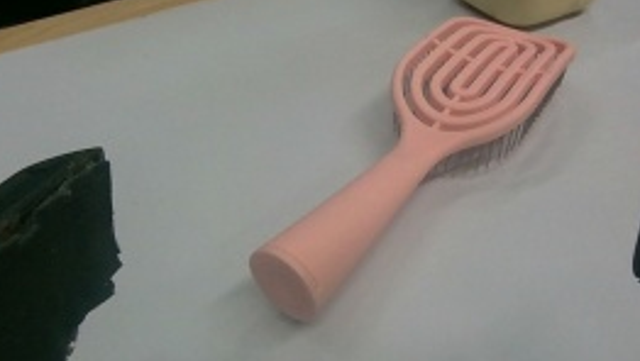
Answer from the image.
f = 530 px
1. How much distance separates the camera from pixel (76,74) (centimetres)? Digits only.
34.8
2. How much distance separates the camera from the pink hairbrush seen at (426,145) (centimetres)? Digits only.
23.5
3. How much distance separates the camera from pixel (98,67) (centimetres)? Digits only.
35.3
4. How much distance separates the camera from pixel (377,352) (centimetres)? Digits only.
19.1
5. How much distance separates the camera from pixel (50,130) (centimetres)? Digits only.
30.1
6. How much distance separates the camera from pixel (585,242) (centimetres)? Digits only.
22.1
